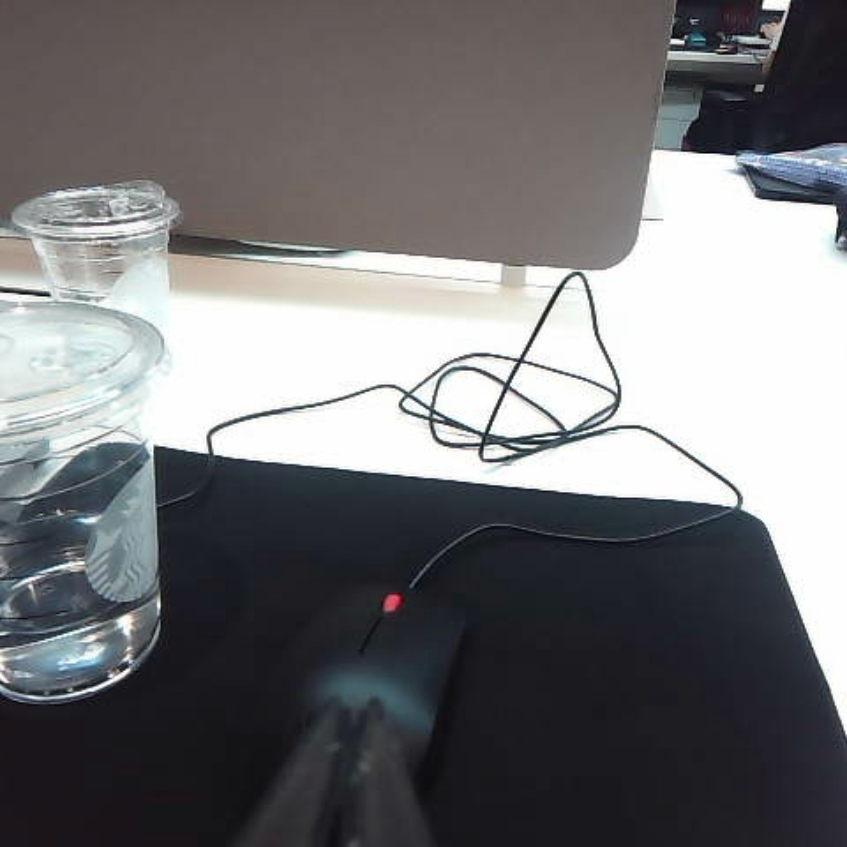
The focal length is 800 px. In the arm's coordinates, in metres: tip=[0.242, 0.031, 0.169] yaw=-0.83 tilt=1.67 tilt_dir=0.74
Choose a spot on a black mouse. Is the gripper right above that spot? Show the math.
Black mouse: pixel (387, 653)
Going straight down, the gripper lands: below the picture
Offset right in the picture ~ -0.004 m
Offset up in the picture ~ 0.146 m
Picture right, in the arm's axes = (cos(yaw), sin(yaw)) = (cos(-0.83), sin(-0.83)) = (0.675, -0.738)
Picture up, in the arm's axes = (-sin(yaw), cos(yaw)) = (0.738, 0.675)
Move = offset right * picture right + offset up * picture up = -0.004 * (0.675, -0.738) + 0.146 * (0.738, 0.675) = (0.105, 0.102) m
Goal = tip + move = (0.242, 0.031) + (0.105, 0.102) = (0.347, 0.133) m
Length of the move = sqrt(0.105**2 + 0.102**2) = 0.146 m
Lined up (within 0.02 m)? 0.146 >= 0.02, so no
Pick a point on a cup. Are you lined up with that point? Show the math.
Cup: pixel (97, 246)
Going straight down, the gripper lands: below the picture
Offset right in the picture ~ -0.190 m
Offset up in the picture ~ 0.389 m
Picture right, in the arm's axes = (cos(yaw), sin(yaw)) = (cos(-0.83), sin(-0.83)) = (0.675, -0.738)
Picture up, in the arm's axes = (-sin(yaw), cos(yaw)) = (0.738, 0.675)
Move = offset right * picture right + offset up * picture up = -0.190 * (0.675, -0.738) + 0.389 * (0.738, 0.675) = (0.159, 0.403) m
Goal = tip + move = (0.242, 0.031) + (0.159, 0.403) = (0.401, 0.434) m
Length of the move = sqrt(0.159**2 + 0.403**2) = 0.433 m
Lined up (within 0.02 m)? 0.433 >= 0.02, so no
